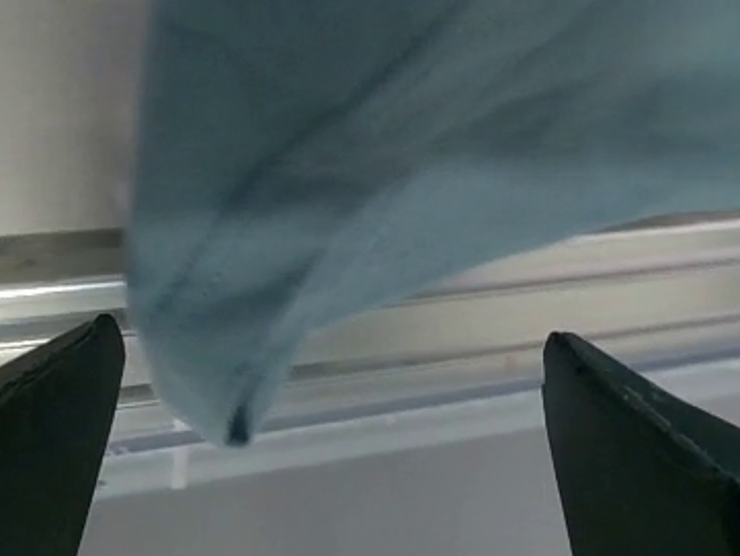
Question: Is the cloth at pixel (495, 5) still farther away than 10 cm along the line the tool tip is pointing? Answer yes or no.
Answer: no

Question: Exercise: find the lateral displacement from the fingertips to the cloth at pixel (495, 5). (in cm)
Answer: 3.0 cm right or so.

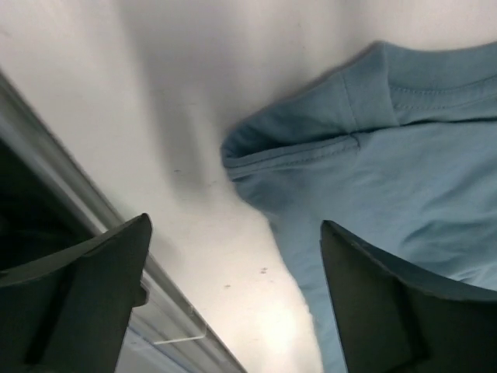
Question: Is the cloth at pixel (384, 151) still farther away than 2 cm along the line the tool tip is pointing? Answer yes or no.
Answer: yes

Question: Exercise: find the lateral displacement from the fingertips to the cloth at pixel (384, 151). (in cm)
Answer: 8.9 cm right or so.

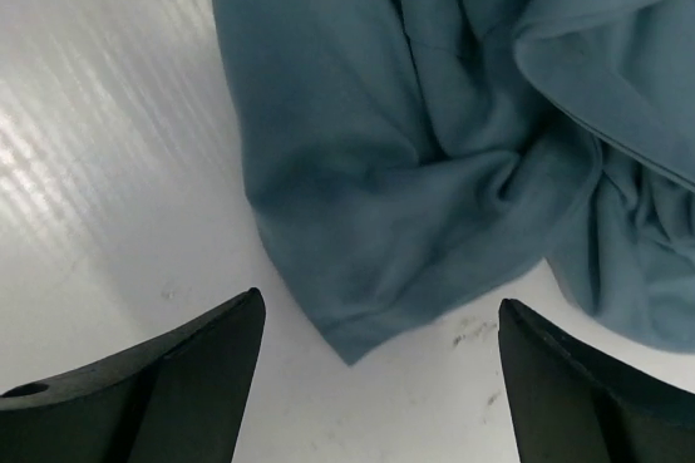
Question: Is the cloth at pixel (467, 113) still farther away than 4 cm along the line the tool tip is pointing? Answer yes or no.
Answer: yes

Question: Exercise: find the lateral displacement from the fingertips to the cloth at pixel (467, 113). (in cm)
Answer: 3.1 cm right or so.

